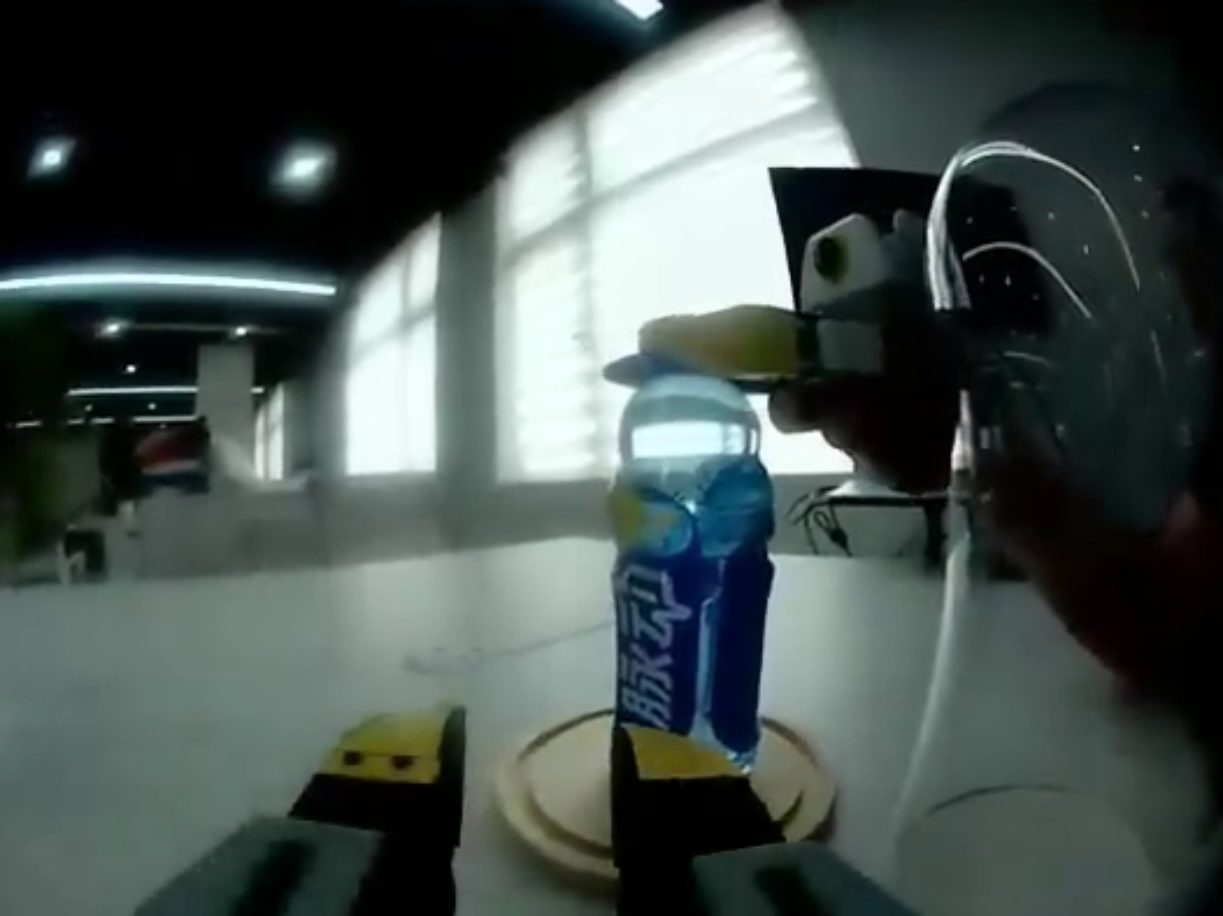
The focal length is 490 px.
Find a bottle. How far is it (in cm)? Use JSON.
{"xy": [691, 494], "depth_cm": 17.4}
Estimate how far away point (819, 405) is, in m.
0.214
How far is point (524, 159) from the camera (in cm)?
217.9
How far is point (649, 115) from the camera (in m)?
1.568
